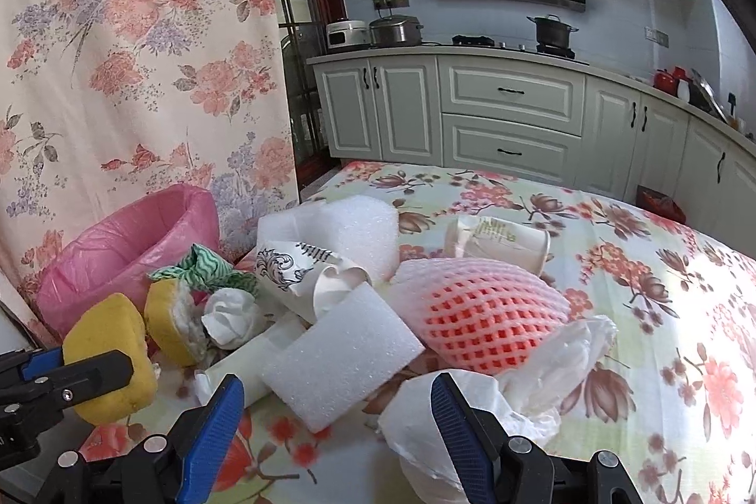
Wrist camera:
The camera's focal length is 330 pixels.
Q: After turning the image 90 degrees counterclockwise, is the sponge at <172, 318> below or above the white foam block at <359, 344>?
A: Below.
Q: In photo terms, if a rope tied to the sponge is pulled leftwards, does the sponge move away from the centre or toward the centre?
A: Away from the centre.
